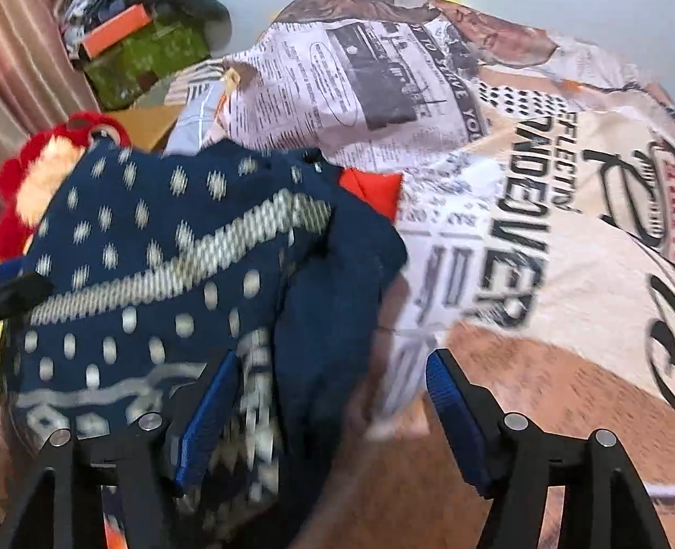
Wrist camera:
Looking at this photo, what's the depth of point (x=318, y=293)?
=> Seen from the camera, point (x=318, y=293) lies at a depth of 12.7 cm.
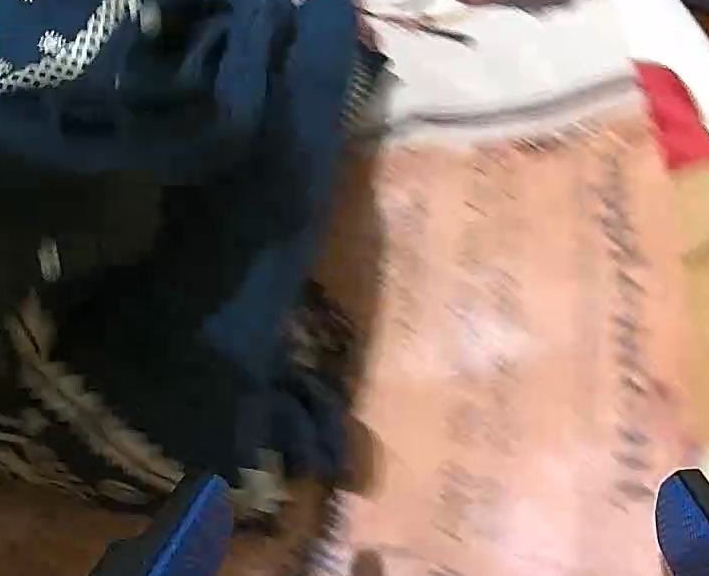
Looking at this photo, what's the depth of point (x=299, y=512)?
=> Seen from the camera, point (x=299, y=512) lies at a depth of 17.8 cm.
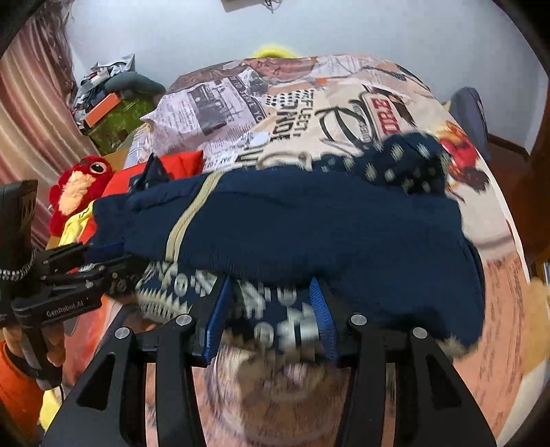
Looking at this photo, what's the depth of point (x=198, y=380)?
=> Seen from the camera, point (x=198, y=380) lies at a depth of 13.7 cm.
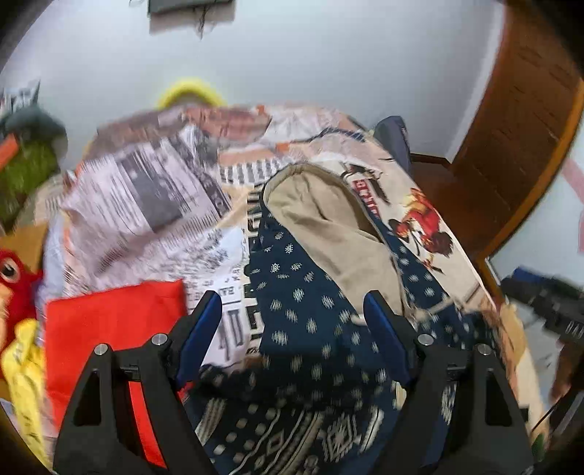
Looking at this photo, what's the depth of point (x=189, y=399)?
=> Seen from the camera, point (x=189, y=399) lies at a depth of 13.0 cm.
